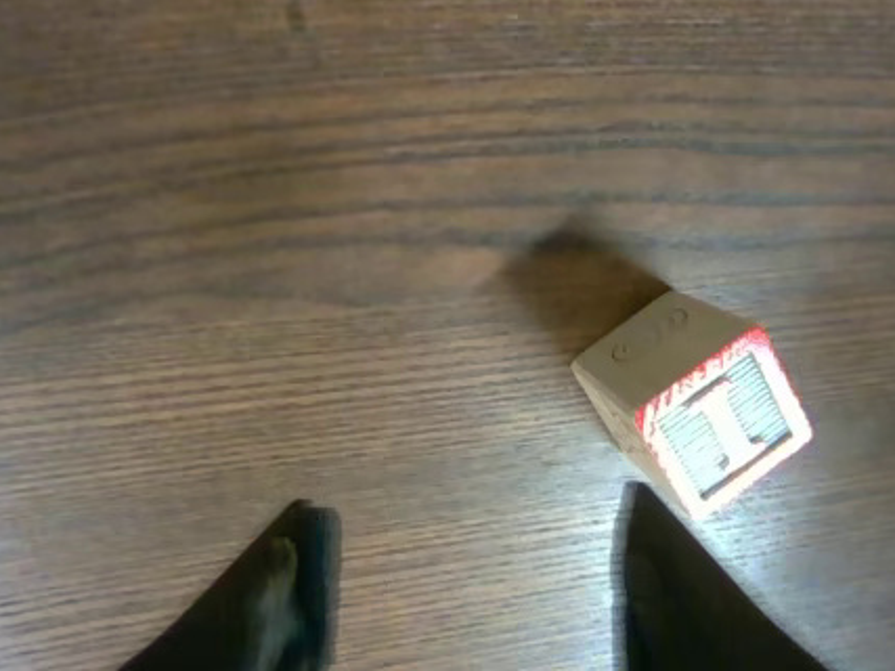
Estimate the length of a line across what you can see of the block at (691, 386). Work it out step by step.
Real span ≈ 4.1 cm
Opposite edges: (638, 312), (757, 479)
Apparent span = √((757 − 638)² + (479 − 312)²) = 205 px
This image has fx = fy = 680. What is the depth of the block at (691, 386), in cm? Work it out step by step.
Depth = focal length × real span ÷ apparent span = 680 × 4.1 ÷ 205 = 13.6 cm
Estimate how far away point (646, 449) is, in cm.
13.0
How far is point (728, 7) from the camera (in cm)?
14.4
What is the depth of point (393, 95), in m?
0.133
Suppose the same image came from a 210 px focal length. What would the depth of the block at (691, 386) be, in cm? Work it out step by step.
Depth = focal length × real span ÷ apparent span = 210 × 4.1 ÷ 205 = 4.2 cm
